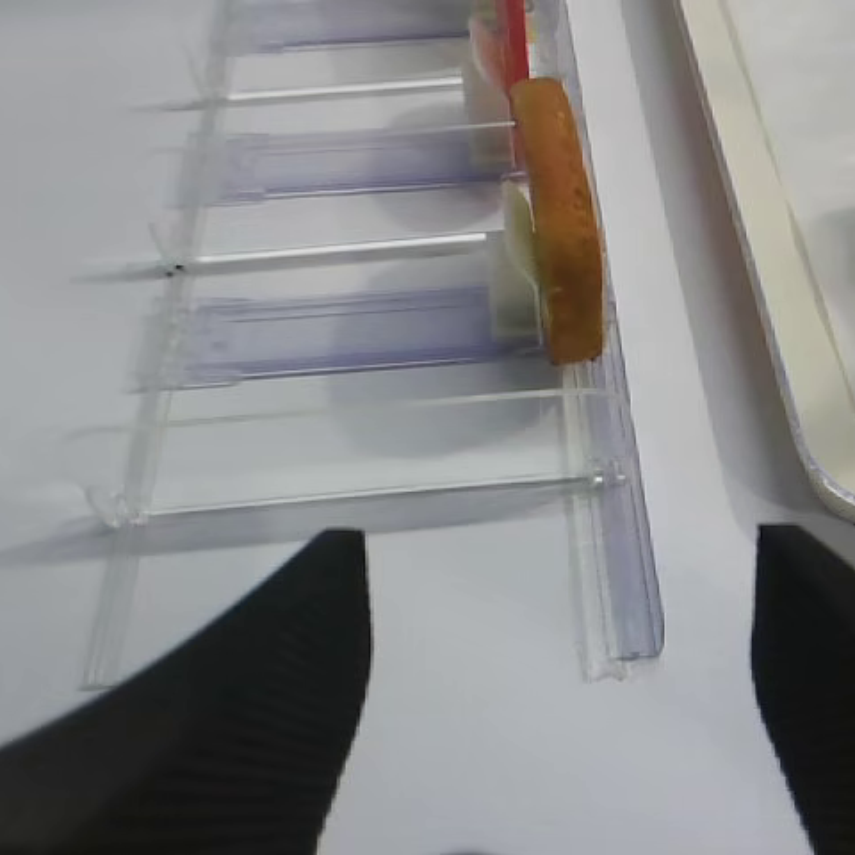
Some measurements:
Q1. How far away along the pointing direction is the orange-brown disc at 558,225 from the gripper fingertips?
a: 175 millimeters
b: 91 millimeters
c: 337 millimeters
d: 47 millimeters
A1. a

